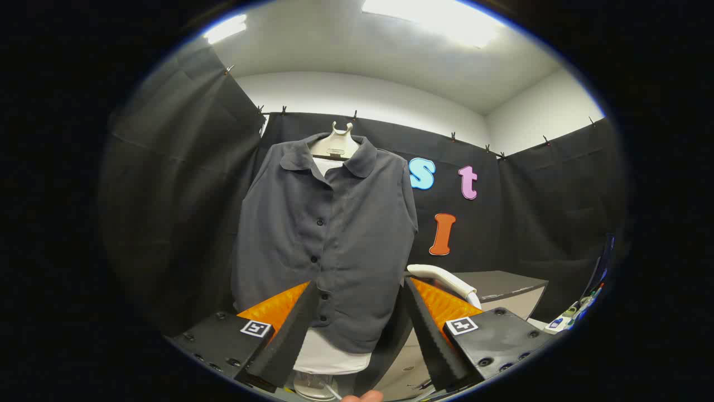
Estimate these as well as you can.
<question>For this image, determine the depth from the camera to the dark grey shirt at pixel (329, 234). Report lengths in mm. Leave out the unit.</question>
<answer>403</answer>
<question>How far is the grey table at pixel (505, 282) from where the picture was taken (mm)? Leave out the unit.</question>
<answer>438</answer>
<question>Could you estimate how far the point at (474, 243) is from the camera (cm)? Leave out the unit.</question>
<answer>109.4</answer>
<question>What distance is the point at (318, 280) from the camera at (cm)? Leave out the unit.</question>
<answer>37.5</answer>
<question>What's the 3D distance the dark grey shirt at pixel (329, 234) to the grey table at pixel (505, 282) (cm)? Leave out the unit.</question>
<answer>61.8</answer>
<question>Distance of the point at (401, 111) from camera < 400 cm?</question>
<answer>yes</answer>
